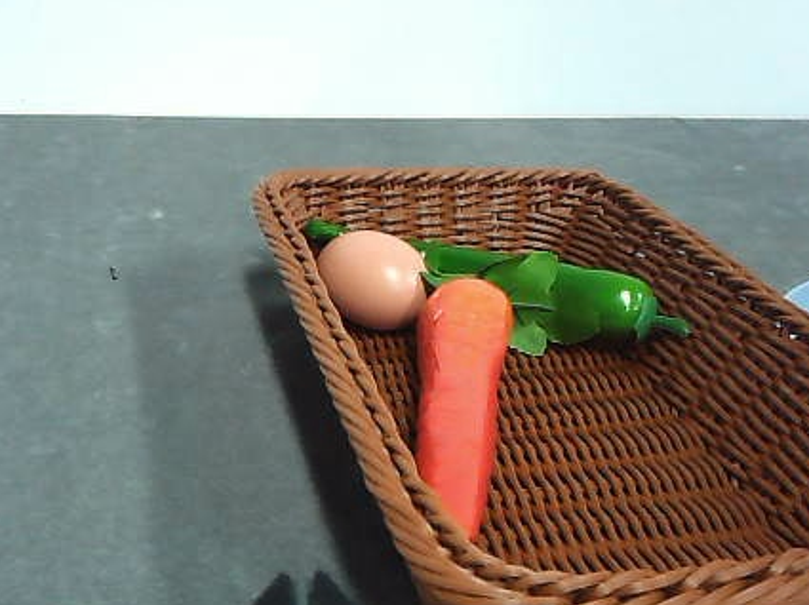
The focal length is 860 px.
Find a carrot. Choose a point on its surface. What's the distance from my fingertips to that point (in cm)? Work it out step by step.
Where the fingertips would meet: pixel (310, 596), depth ≈ 12.3 cm
Carrot: pixel (465, 326), depth ≈ 33.8 cm
Ahead = object depth - fingertip depth = 33.8 - 12.3 = 21.5 cm
Right of the fingertips ≈ 6.2 cm
Down from the fingertips ≈ -5.4 cm
Distance = √(ahead² + right² + down²) = √(21.5² + 6.2² + (-5.4)²) = 23.0 cm
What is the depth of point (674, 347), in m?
0.381
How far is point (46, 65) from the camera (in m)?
0.664
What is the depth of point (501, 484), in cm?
32.0
